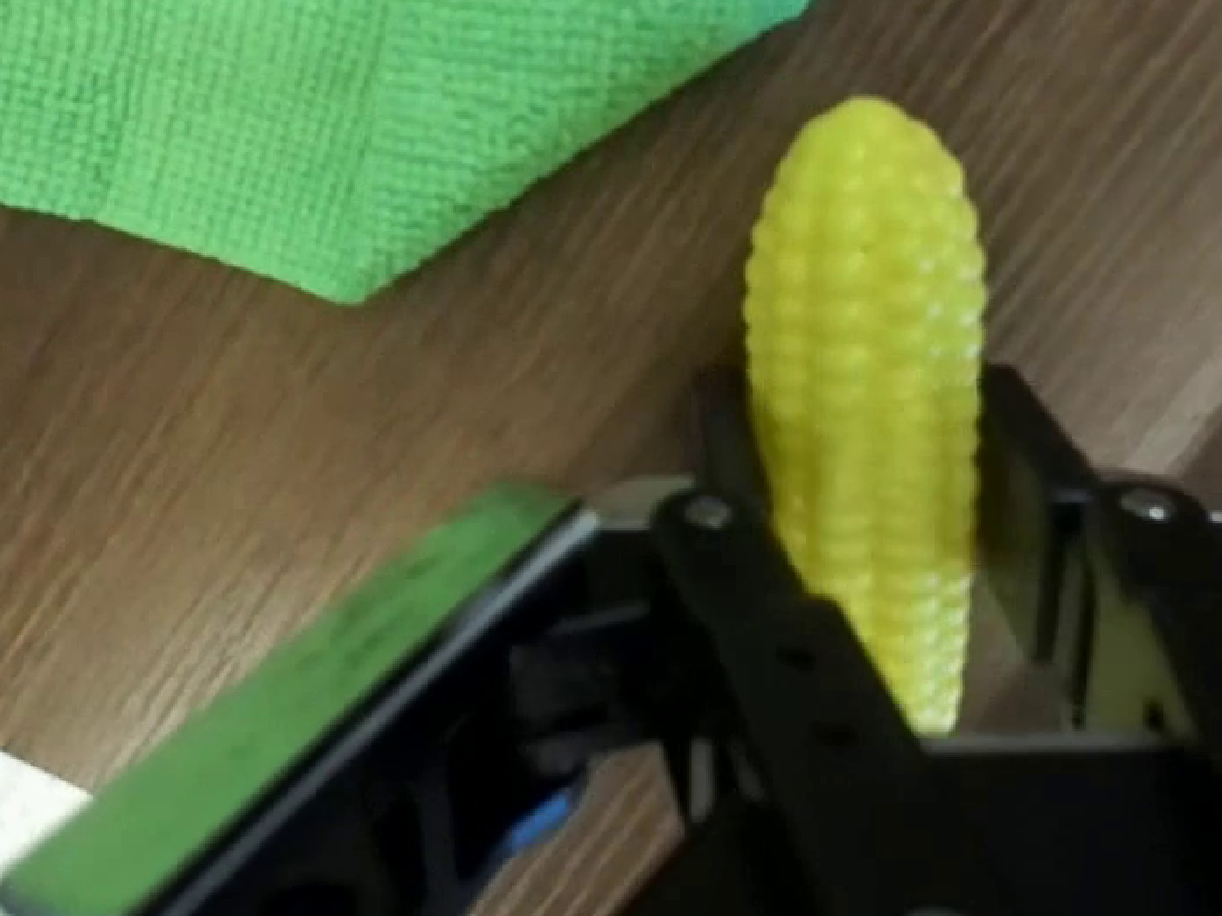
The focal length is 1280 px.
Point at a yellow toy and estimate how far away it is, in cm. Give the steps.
Location: (866, 271)
Edge pixels: (753, 409), (978, 419)
Apparent span = √((978 - 753)² + (419 - 409)²) = 225 px
Physical span ≈ 2.7 cm
Distance from the camera = focal length × physical span / apparent span = 1280 × 2.7 / 225 = 15.4 cm
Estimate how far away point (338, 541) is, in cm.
18.3
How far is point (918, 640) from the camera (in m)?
0.156
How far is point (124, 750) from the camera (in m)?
0.194
